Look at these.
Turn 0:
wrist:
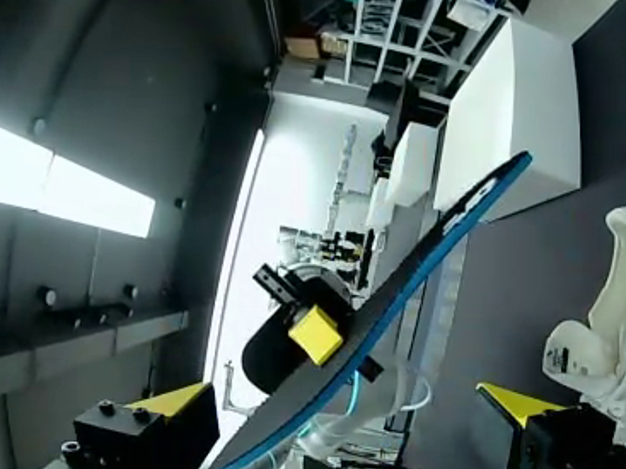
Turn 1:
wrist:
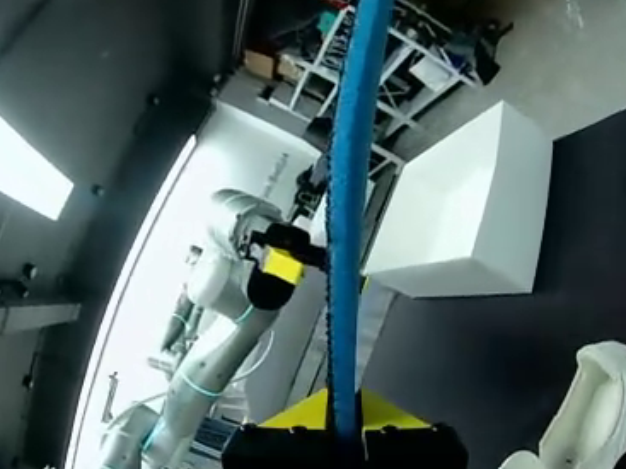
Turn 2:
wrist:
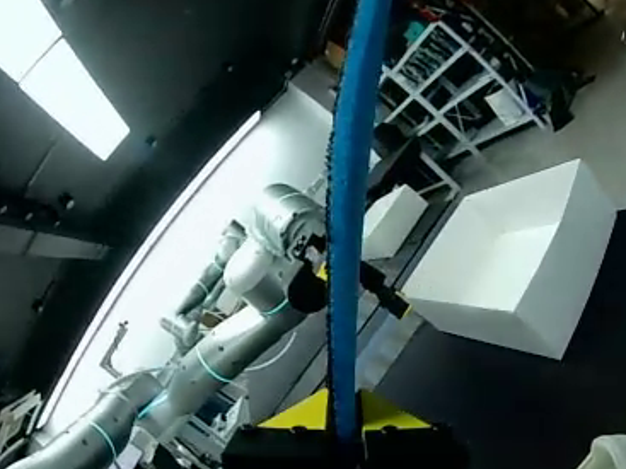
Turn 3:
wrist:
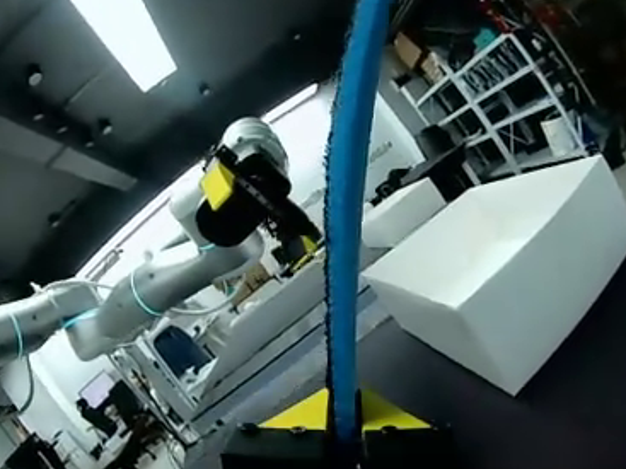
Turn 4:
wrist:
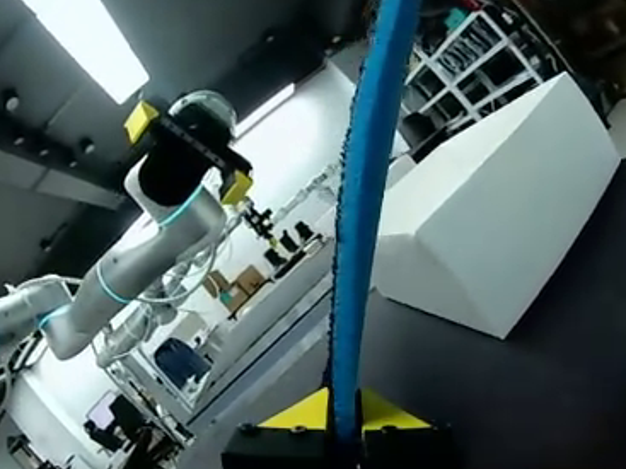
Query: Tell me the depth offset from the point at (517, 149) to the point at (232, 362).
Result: 106 centimetres
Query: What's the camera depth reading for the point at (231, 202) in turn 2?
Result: 478 centimetres
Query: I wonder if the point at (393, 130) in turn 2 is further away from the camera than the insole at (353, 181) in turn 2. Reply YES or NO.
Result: YES
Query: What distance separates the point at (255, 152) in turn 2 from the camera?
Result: 493 centimetres
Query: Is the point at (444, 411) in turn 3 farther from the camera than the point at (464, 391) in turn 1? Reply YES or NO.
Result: NO
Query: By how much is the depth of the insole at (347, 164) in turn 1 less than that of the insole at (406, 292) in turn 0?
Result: 9 centimetres
